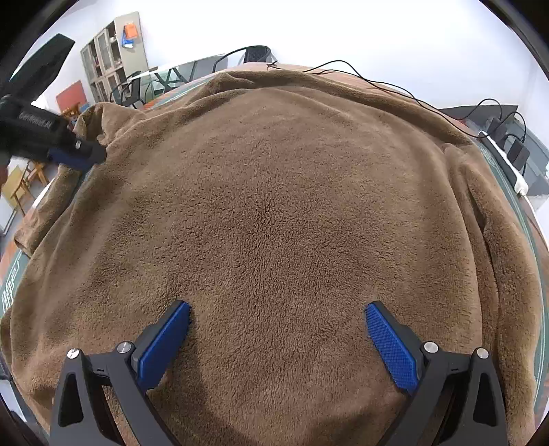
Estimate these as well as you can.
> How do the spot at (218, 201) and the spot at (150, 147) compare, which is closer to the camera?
The spot at (218, 201).
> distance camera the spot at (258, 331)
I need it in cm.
10.4 cm.
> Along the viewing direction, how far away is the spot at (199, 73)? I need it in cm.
156.1 cm.
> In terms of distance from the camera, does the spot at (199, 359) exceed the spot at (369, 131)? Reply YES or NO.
NO.
